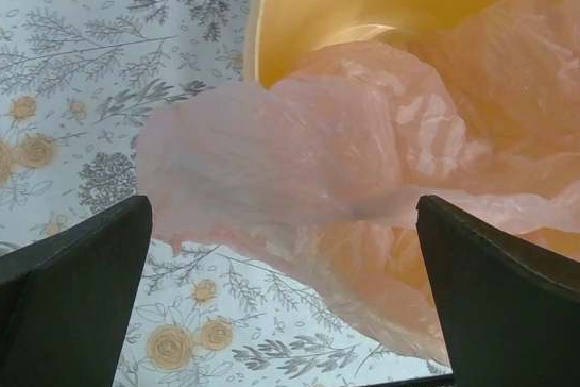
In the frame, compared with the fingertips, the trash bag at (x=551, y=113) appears higher.
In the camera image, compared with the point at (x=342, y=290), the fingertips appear higher.
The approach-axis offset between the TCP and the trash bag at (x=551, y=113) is 7.1 cm.
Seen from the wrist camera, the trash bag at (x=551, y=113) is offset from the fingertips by 12.8 cm right.
